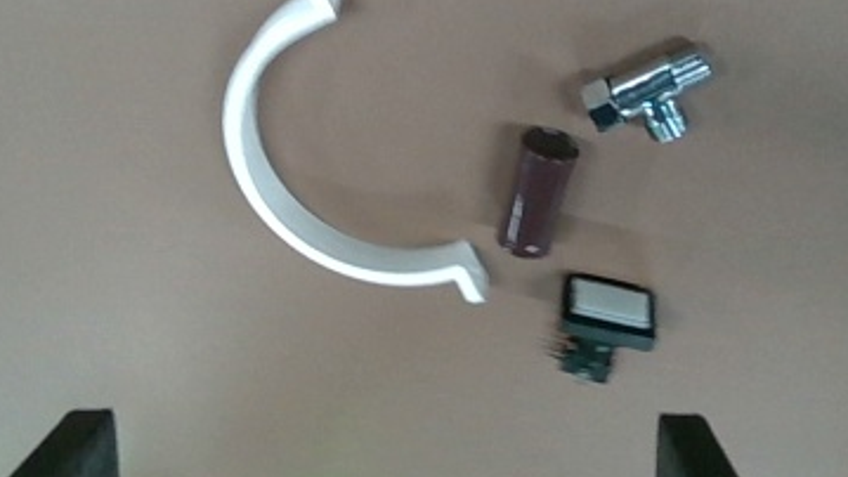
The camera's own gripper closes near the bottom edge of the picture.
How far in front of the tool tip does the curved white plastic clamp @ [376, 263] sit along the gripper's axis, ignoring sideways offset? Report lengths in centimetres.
I'd say 32.5 centimetres.
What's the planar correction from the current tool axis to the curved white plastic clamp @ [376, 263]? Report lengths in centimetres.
The gripper should go 2.7 centimetres to the left and 4.4 centimetres down.
